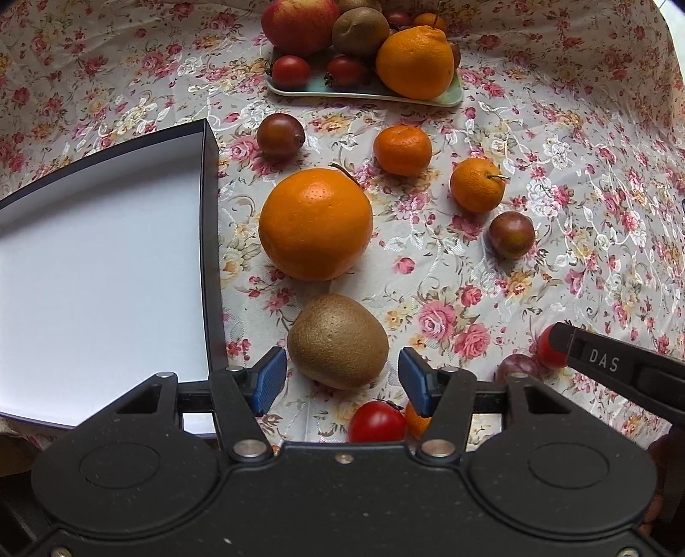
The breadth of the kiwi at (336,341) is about 5.4 cm.
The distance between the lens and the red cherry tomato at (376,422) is 17.1 cm.
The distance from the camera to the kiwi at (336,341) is 16.1 cm.
